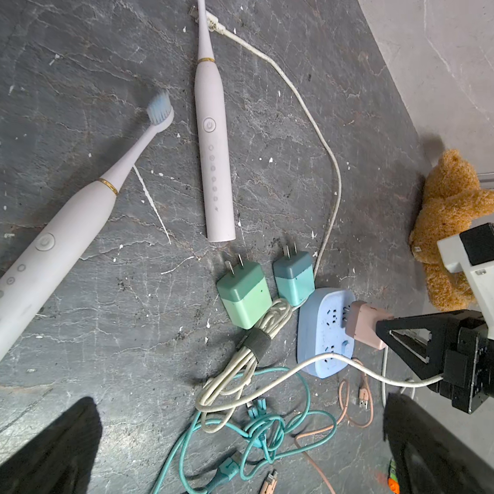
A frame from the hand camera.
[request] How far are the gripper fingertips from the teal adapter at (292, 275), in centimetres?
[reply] 22 cm
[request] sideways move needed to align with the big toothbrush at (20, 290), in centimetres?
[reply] Left 12 cm
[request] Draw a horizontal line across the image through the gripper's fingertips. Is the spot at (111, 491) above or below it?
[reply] Below
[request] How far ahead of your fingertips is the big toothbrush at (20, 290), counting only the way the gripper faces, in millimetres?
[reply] 65 mm
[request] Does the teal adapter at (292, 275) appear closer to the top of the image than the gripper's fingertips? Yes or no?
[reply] Yes
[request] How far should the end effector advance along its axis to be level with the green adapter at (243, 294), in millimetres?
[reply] 151 mm
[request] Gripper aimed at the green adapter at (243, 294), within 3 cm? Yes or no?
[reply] No
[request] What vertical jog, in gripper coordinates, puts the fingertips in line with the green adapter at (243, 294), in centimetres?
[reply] Down 6 cm
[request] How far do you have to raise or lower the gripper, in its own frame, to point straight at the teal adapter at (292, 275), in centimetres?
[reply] Down 7 cm
